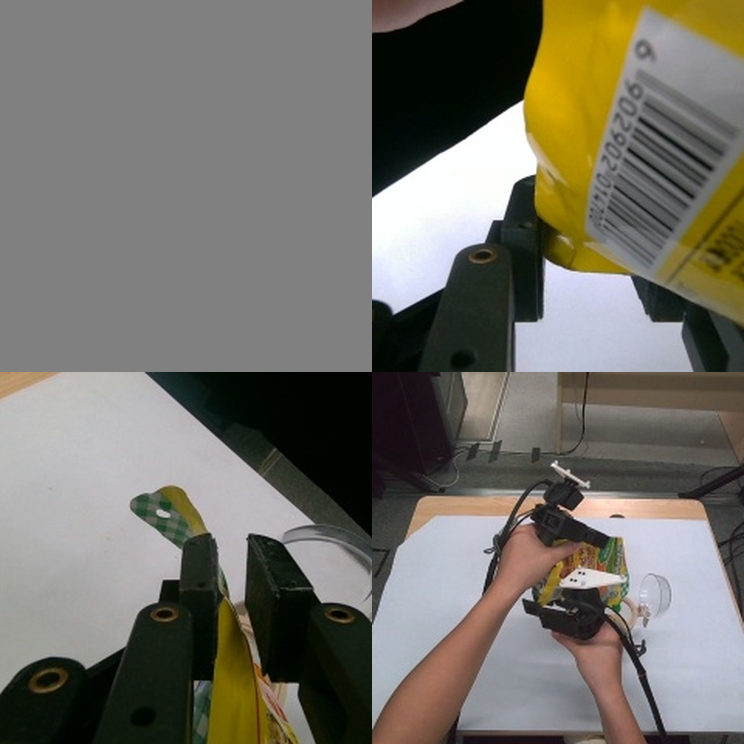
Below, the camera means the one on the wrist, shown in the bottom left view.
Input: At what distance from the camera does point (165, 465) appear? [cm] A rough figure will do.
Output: 39 cm
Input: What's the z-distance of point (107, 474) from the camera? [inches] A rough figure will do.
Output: 14 in
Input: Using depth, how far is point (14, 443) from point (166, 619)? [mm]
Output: 328 mm
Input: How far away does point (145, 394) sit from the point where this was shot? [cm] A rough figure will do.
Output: 43 cm
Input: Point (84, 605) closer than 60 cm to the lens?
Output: yes
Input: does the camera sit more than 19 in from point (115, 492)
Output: no
